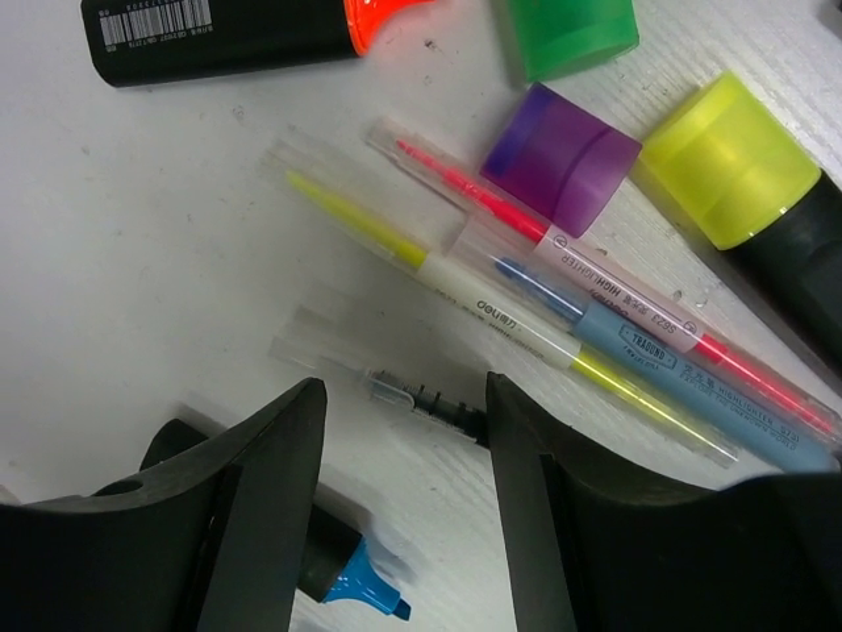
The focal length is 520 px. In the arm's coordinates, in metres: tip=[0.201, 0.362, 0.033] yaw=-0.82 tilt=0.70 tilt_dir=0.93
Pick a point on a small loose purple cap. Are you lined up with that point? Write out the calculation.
Small loose purple cap: at (559, 158)
Going straight down, the gripper lands at: (410, 379)
Gap right in the image ≈ 0.039 m
Gap up in the image ≈ 0.061 m
Image right, in the arm's axes = (cos(yaw), sin(yaw)) = (cos(-0.82), sin(-0.82)) = (0.682, -0.731)
Image up, in the arm's axes = (-sin(yaw), cos(yaw)) = (0.731, 0.682)
Move = gap right · image right + gap up · image up = 0.039 · (0.682, -0.731) + 0.061 · (0.731, 0.682) = (0.071, 0.013) m
New position = tip + move = (0.201, 0.362) + (0.071, 0.013) = (0.272, 0.375) m
Length of the move = √(0.071² + 0.013²) = 0.072 m
Lined up (within 0.02 m)? 0.072 ≥ 0.02, so no
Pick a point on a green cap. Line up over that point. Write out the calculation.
Green cap: at (572, 33)
Going straight down, the gripper lands at: (410, 379)
Gap right in the image ≈ 0.042 m
Gap up in the image ≈ 0.087 m
Image right, in the arm's axes = (cos(yaw), sin(yaw)) = (cos(-0.82), sin(-0.82)) = (0.682, -0.731)
Image up, in the arm's axes = (-sin(yaw), cos(yaw)) = (0.731, 0.682)
Move = gap right · image right + gap up · image up = 0.042 · (0.682, -0.731) + 0.087 · (0.731, 0.682) = (0.092, 0.029) m
New position = tip + move = (0.201, 0.362) + (0.092, 0.029) = (0.293, 0.391) m
Length of the move = √(0.092² + 0.029²) = 0.096 m
Lined up already (within 0.02 m)? 0.096 ≥ 0.02, so no
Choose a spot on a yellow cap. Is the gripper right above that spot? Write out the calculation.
Yellow cap: at (730, 158)
Going straight down, the gripper lands at: (410, 379)
Gap right in the image ≈ 0.076 m
Gap up in the image ≈ 0.060 m
Image right, in the arm's axes = (cos(yaw), sin(yaw)) = (cos(-0.82), sin(-0.82)) = (0.682, -0.731)
Image up, in the arm's axes = (-sin(yaw), cos(yaw)) = (0.731, 0.682)
Move = gap right · image right + gap up · image up = 0.076 · (0.682, -0.731) + 0.060 · (0.731, 0.682) = (0.096, -0.015) m
New position = tip + move = (0.201, 0.362) + (0.096, -0.015) = (0.297, 0.347) m
Length of the move = √(0.096² + (-0.015)²) = 0.097 m
Lined up (within 0.02 m)? 0.097 ≥ 0.02, so no
